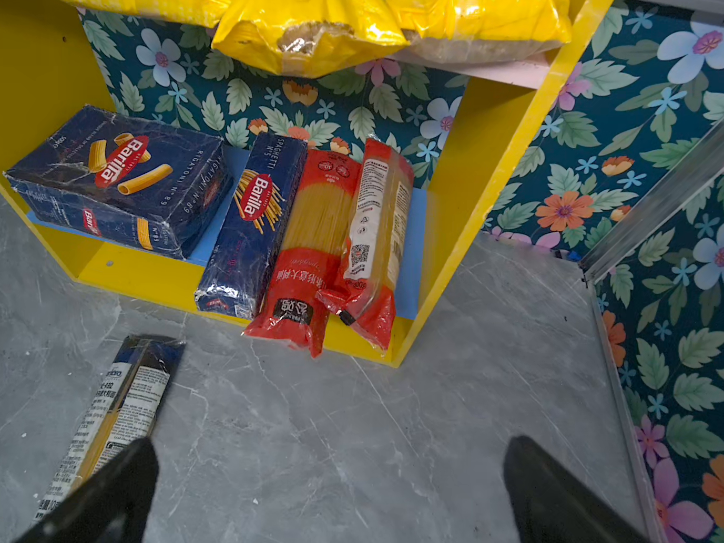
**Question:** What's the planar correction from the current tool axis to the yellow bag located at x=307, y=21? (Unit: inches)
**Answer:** 0.3 inches left; 4.0 inches up

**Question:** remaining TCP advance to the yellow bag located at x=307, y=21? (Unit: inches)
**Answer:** about 4.2 inches

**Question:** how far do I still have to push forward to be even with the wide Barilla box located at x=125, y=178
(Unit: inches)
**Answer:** about 12.9 inches

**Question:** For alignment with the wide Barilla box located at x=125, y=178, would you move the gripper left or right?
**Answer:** left

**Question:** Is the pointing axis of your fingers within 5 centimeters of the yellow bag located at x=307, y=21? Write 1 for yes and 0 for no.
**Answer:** 0

